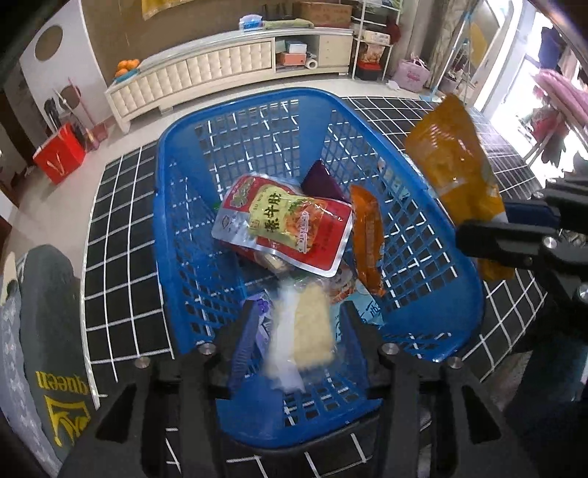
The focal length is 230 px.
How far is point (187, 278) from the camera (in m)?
0.12
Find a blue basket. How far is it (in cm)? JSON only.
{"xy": [257, 110], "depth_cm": 18.7}
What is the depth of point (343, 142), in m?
0.19
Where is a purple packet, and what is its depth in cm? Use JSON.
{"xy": [323, 180], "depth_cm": 23.6}
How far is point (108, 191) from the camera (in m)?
0.28
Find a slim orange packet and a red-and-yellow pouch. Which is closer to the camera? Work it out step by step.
Slim orange packet: at (368, 243), depth ≈ 17.5 cm
Red-and-yellow pouch: at (287, 228), depth ≈ 19.6 cm
Depths: 17.5 < 19.6
Closer to the camera: slim orange packet
